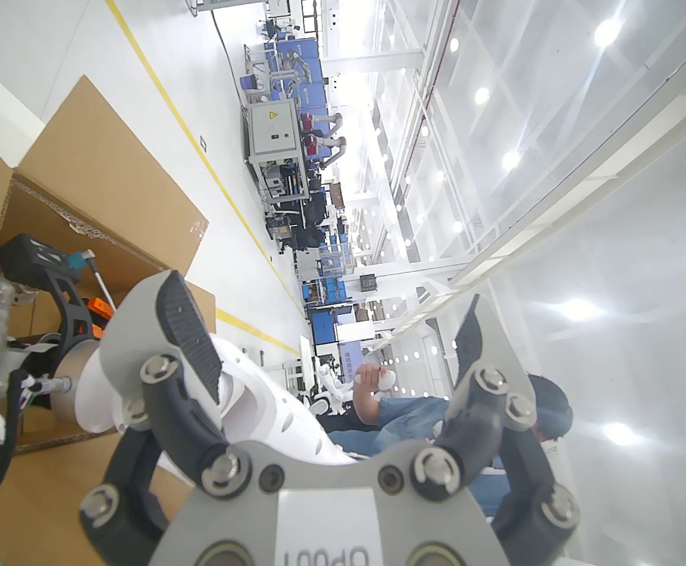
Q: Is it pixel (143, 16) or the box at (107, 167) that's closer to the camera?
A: The box at (107, 167)
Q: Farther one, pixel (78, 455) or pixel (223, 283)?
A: Pixel (223, 283)
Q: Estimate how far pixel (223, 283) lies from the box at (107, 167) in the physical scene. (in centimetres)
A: 251 cm
